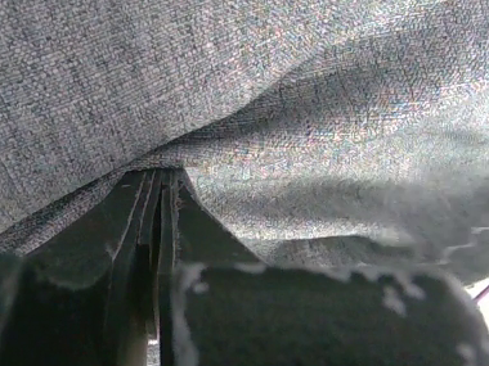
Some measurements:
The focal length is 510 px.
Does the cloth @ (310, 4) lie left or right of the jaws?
Right for the cloth @ (310, 4).
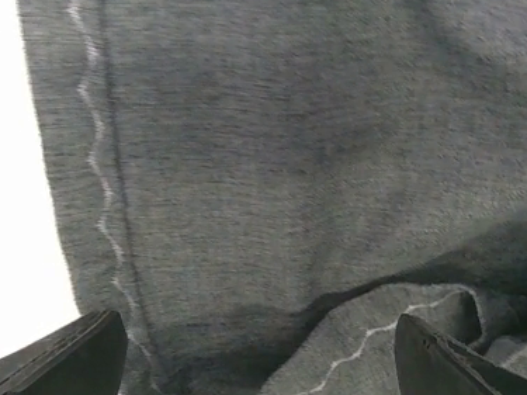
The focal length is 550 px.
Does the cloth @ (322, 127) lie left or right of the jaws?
Right for the cloth @ (322, 127).
